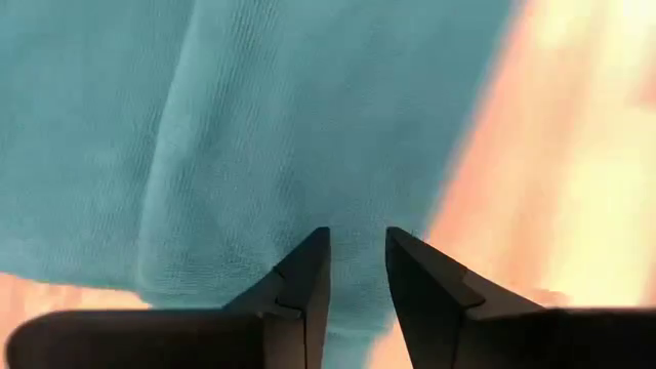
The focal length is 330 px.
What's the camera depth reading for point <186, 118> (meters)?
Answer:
Roughly 0.121 m.
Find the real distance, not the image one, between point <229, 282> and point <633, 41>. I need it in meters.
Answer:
Roughly 0.214 m.
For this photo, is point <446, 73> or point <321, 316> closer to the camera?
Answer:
Point <321, 316>.
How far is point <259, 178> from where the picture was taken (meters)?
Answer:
Roughly 0.128 m.
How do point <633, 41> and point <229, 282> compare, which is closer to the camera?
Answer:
Point <229, 282>.
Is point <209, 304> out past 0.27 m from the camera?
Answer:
No.
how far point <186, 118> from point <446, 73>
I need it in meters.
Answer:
Roughly 0.105 m.
